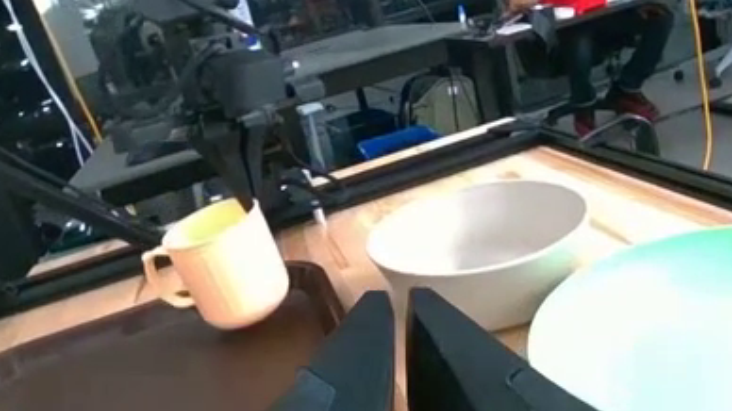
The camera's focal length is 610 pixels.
- Which is further into the scene, pixel 399,76 or pixel 112,102?
- pixel 112,102
- Can you tell if pixel 140,208 is closer to the camera than pixel 400,306?
- no
- From the camera's point of view, is pixel 308,185 more than 100 centimeters away?
- no
- So how far away from us is pixel 614,359 in this picture?
- 38.9 centimeters
